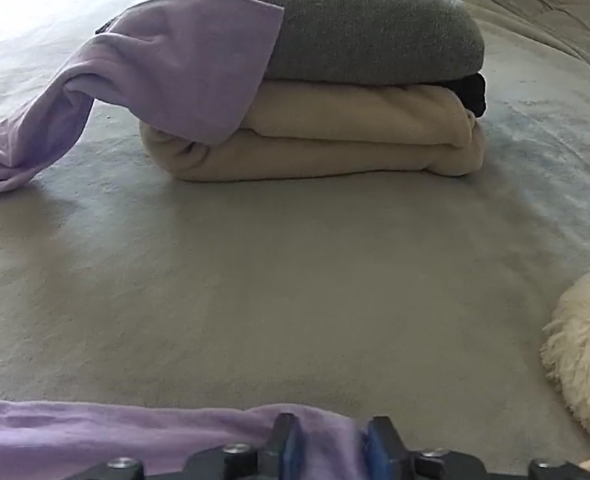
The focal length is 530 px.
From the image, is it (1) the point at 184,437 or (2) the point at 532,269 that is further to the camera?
(2) the point at 532,269

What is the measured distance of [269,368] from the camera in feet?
0.63

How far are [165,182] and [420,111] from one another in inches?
5.68

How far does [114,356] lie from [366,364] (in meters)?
0.10

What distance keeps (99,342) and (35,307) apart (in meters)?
0.04

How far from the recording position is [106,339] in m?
0.20

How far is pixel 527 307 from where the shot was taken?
0.22 metres

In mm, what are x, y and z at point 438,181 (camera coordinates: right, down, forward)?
(82, -35, 297)

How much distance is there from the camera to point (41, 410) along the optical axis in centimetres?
17.0

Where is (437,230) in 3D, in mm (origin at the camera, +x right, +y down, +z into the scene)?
(71, -6, 259)

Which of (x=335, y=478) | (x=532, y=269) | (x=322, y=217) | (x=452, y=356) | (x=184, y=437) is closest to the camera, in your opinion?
(x=335, y=478)

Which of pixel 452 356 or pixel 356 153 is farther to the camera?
pixel 356 153

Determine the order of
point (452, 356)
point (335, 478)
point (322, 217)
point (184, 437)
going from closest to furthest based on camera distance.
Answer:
point (335, 478) < point (184, 437) < point (452, 356) < point (322, 217)

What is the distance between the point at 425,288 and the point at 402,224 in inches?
1.87

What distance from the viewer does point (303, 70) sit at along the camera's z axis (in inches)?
10.06

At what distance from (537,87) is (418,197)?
0.658ft

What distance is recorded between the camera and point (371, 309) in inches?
8.51

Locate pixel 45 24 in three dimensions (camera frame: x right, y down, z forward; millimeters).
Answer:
(-320, -283, 587)

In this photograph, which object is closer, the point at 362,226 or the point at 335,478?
the point at 335,478

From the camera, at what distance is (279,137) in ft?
0.93

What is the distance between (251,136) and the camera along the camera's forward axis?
284 millimetres

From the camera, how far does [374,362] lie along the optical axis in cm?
19.4

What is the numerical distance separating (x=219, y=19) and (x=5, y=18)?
0.62 meters
